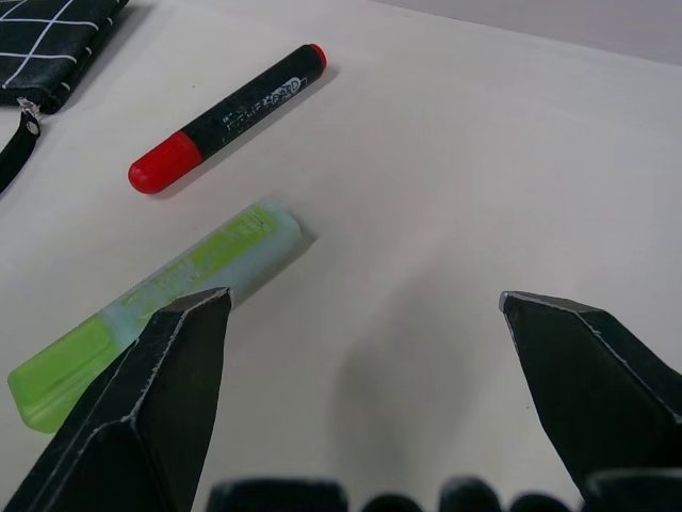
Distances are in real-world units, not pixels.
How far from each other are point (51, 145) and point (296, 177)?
149mm

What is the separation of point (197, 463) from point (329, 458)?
6.7 cm

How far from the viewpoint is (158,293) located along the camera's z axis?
157mm

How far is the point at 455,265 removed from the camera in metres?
0.169

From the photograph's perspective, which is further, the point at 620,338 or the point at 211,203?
the point at 211,203

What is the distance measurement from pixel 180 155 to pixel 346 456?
5.99 inches

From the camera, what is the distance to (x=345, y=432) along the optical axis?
134mm

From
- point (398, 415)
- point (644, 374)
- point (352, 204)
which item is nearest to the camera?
point (644, 374)

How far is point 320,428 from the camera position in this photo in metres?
0.135

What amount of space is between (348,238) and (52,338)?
0.128 meters

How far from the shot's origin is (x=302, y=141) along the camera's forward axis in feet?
0.737

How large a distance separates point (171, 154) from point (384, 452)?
0.159 meters

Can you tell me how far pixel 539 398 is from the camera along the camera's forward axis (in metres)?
0.085

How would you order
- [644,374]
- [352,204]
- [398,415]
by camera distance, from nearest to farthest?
[644,374] < [398,415] < [352,204]

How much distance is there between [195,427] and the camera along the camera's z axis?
7.2 centimetres

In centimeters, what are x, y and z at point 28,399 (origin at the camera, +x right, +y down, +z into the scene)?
(-10.2, 4.8, 13.9)

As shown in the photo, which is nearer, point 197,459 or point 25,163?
point 197,459

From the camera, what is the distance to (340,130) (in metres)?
0.226

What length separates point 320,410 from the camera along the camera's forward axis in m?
0.138

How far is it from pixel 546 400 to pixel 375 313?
81 mm

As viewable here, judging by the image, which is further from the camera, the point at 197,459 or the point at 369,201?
the point at 369,201

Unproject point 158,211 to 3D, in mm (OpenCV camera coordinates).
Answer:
(-87, -21, 206)

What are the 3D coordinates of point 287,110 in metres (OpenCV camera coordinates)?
(-0.027, -0.082, 0.238)
